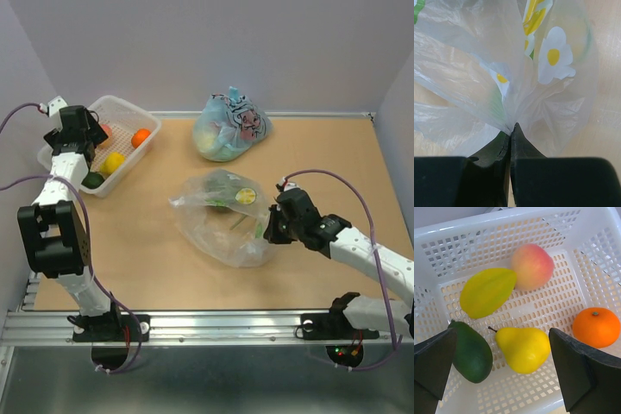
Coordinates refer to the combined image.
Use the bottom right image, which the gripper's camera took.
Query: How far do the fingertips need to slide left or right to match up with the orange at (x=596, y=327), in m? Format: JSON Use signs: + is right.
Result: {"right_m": 0.147}
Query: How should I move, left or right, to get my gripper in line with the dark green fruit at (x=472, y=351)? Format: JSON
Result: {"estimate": "left"}
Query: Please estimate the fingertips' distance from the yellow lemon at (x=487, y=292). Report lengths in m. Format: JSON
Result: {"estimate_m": 0.108}
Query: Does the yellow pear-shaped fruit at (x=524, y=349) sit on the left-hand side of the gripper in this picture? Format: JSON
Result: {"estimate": false}
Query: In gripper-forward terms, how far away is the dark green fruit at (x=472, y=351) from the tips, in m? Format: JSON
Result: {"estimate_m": 0.021}
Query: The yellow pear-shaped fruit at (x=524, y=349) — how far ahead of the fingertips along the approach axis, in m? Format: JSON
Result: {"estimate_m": 0.024}
